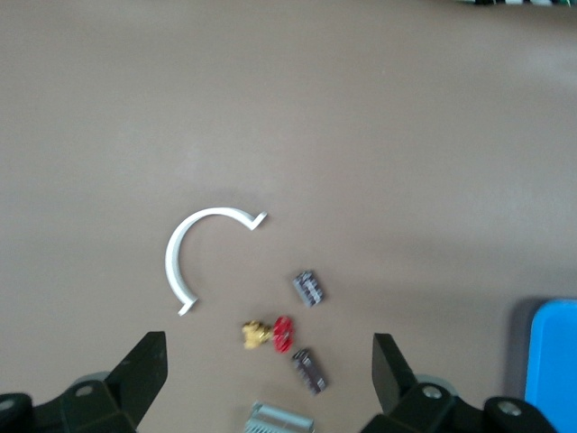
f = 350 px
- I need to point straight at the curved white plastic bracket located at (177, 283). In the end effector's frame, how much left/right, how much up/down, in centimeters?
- 16.6 cm left and 6.8 cm down
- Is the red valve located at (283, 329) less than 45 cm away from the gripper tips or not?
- yep
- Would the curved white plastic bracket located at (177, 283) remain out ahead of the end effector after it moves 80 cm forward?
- nope
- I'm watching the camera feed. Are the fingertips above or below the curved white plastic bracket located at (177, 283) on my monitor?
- below
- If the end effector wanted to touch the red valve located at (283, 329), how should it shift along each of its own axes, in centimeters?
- 0.1 cm left, 12.4 cm down and 32.7 cm forward
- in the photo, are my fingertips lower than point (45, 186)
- yep
